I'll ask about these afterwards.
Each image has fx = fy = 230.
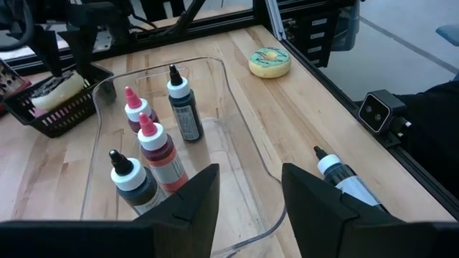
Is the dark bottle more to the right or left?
Right
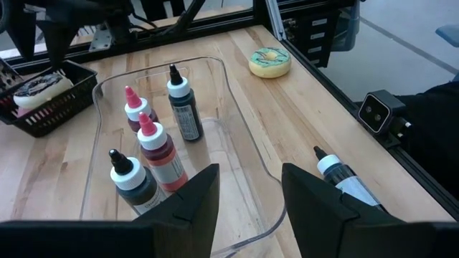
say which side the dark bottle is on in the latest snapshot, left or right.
Right
